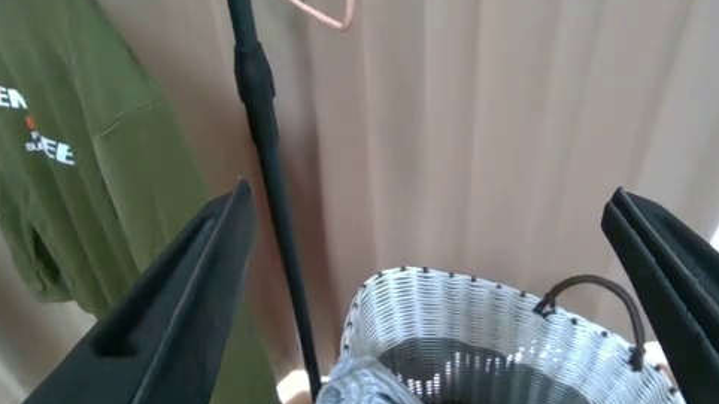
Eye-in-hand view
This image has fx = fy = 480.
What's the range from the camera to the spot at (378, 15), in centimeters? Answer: Somewhere near 61.6 centimeters.
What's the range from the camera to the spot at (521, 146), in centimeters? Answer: Somewhere near 77.9 centimeters.
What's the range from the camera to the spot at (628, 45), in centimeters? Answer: Somewhere near 67.2 centimeters.
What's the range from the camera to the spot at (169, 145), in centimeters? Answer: Somewhere near 36.7 centimeters.
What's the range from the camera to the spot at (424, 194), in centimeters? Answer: Somewhere near 79.8 centimeters.
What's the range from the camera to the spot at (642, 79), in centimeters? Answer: Somewhere near 69.9 centimeters.
